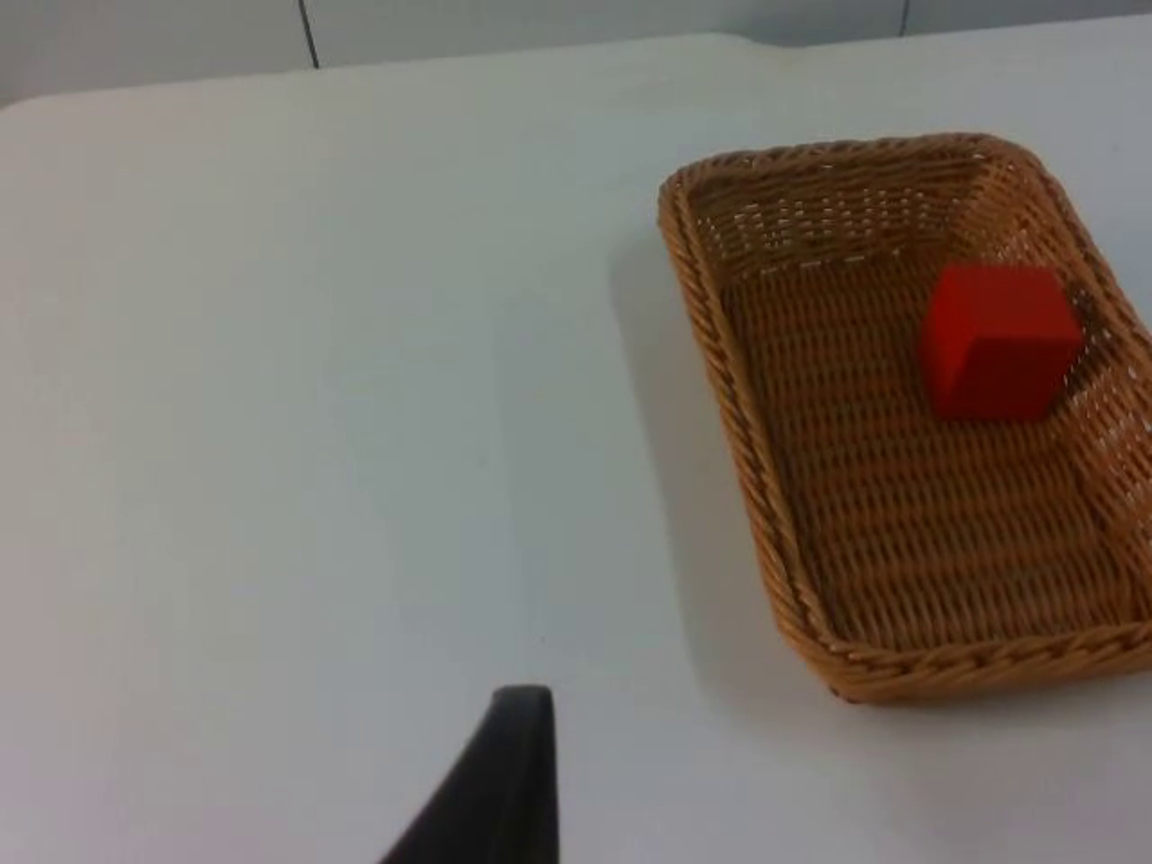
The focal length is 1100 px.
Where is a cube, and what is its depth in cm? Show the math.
Pixel: (1001, 341)
Edge pixels: (921, 339), (1081, 347)
Span in the image = sqrt((1081 - 921)**2 + (347 - 339)**2) = 160 px
Real span ~ 7.1 cm
Depth = focal length * real span / span in the image = 1100 * 7.1 / 160 = 48.8 cm
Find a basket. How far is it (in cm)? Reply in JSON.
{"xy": [945, 558], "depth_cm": 46.6}
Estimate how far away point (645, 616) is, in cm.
46.1
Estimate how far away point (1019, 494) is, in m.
0.486
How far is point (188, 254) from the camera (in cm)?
62.4
